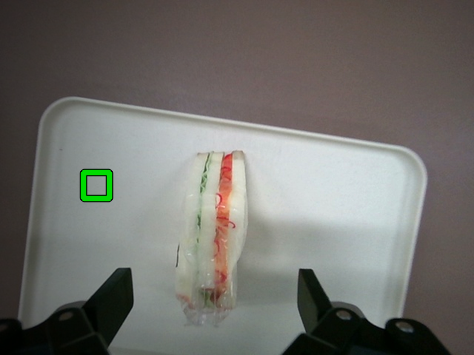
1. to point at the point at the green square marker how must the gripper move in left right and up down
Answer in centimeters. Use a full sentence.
Centering the claw on the point at the green square marker means moving it 13 cm to the left and 3 cm up.
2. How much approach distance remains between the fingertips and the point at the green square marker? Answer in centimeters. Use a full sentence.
Along the gripper's pointing direction, the point at the green square marker lies ahead of the fingertips by 13 cm.
